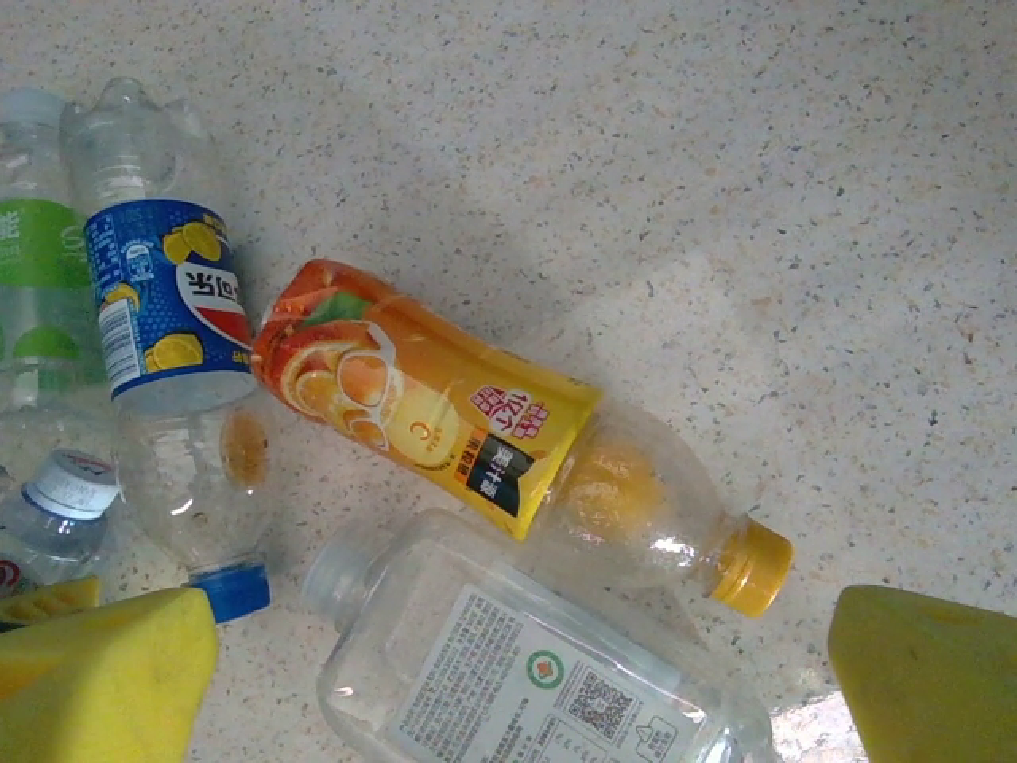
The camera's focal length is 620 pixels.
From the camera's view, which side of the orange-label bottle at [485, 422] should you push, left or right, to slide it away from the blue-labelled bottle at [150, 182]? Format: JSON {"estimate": "left"}
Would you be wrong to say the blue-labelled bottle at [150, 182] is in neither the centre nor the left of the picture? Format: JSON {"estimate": "yes"}
